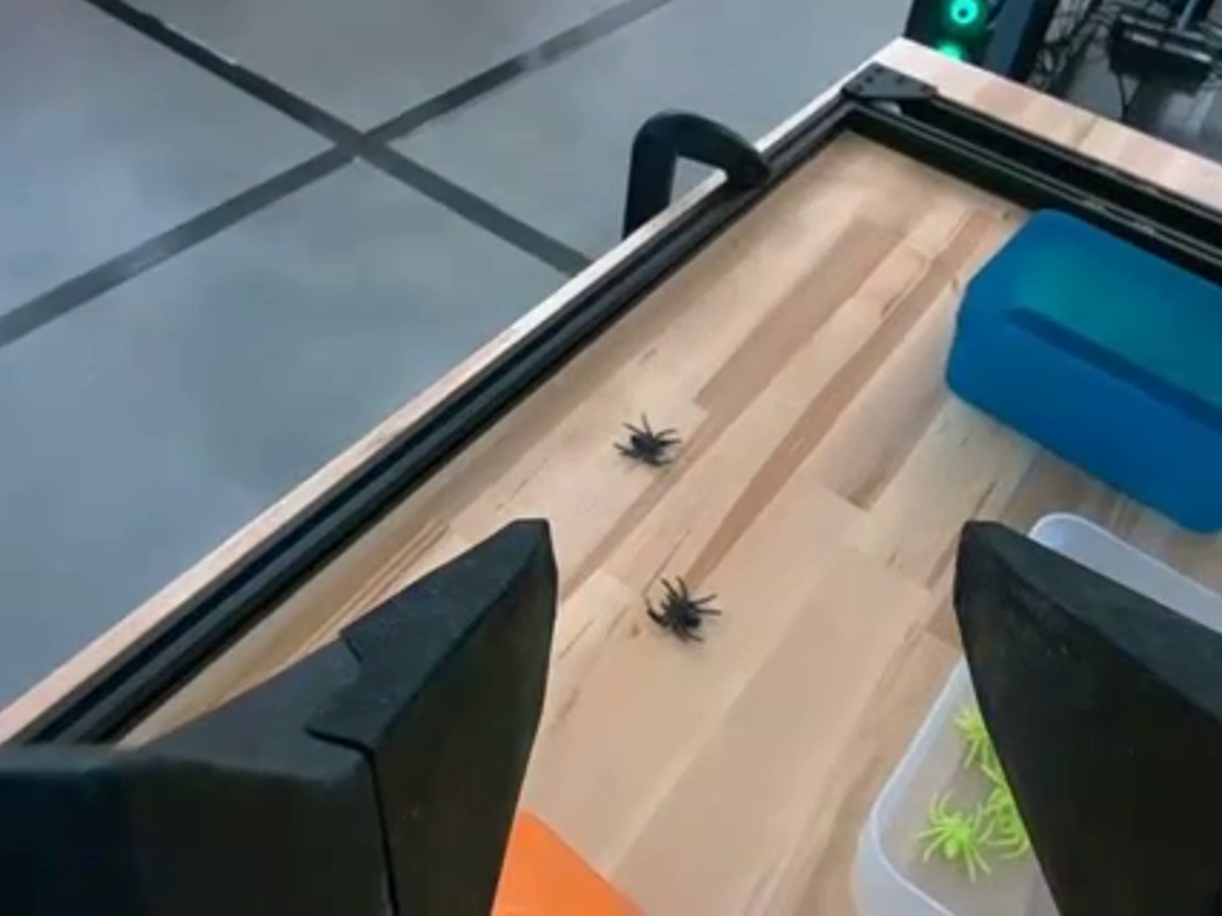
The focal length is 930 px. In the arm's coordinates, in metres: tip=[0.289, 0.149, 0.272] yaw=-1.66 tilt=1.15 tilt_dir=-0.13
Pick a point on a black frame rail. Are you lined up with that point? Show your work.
Black frame rail: pixel (476, 387)
Where the gripper would land if lowered vertically: below the image
Error right in the image ≈ -0.096 m
Error up in the image ≈ 0.292 m
Image right, in the arm's axes = (cos(yaw), sin(yaw)) = (cos(-1.66), sin(-1.66)) = (-0.089, -0.996)
Image up, in the arm's axes = (-sin(yaw), cos(yaw)) = (0.996, -0.089)
Move = error right × image right + error up × image up = -0.096 × (-0.089, -0.996) + 0.292 × (0.996, -0.089) = (0.299, 0.070) m
Goal = tip + move = (0.289, 0.149) + (0.299, 0.070) = (0.588, 0.219) m
Length of the move = √(0.299² + 0.070²) = 0.307 m
Lined up (within 0.02 m)? 0.307 ≥ 0.02, so no
